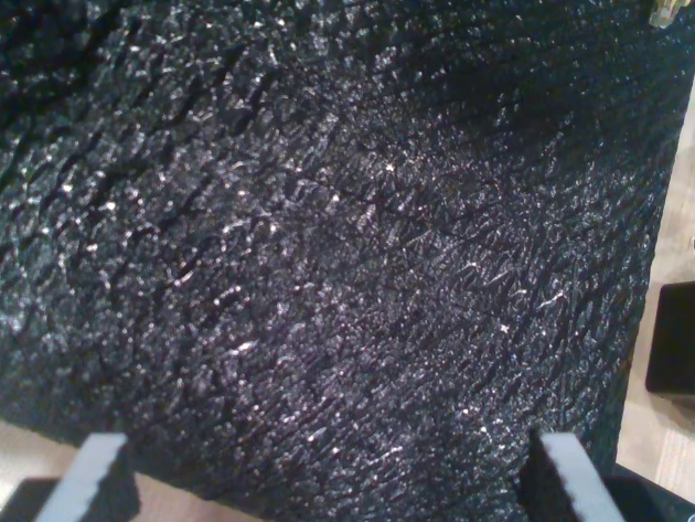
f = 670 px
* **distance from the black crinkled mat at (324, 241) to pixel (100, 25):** 0.096 metres
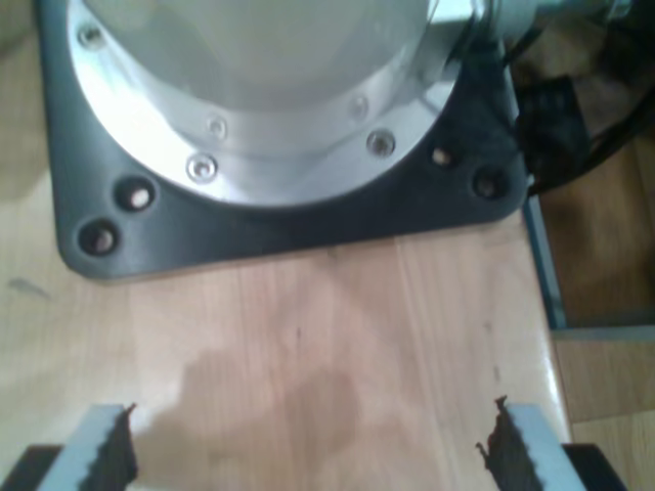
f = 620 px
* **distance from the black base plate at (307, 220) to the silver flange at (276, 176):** 0.020 metres
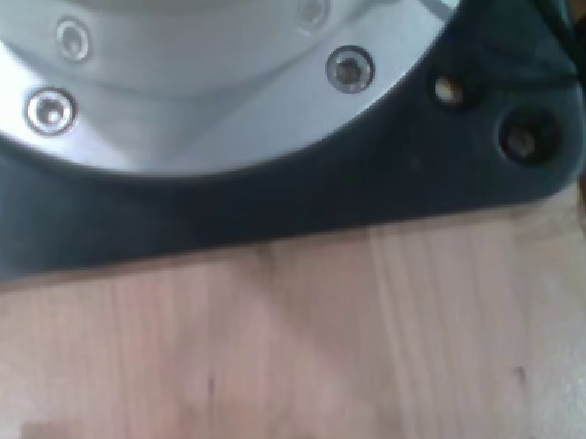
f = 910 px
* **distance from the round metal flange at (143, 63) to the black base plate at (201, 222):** 0.049 metres
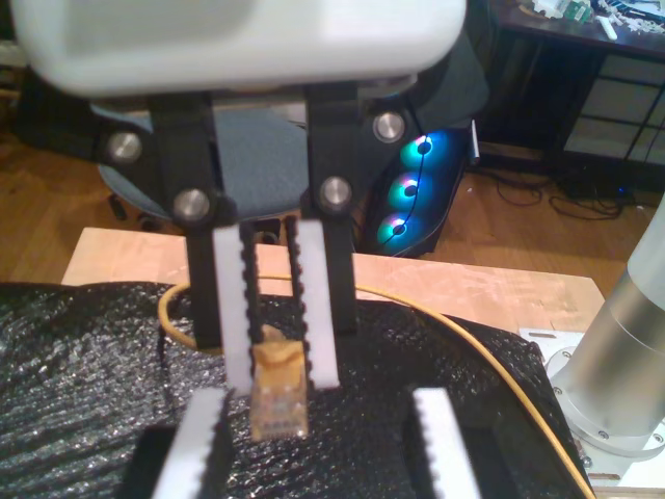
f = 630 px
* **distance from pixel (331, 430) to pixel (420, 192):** 1.356 metres
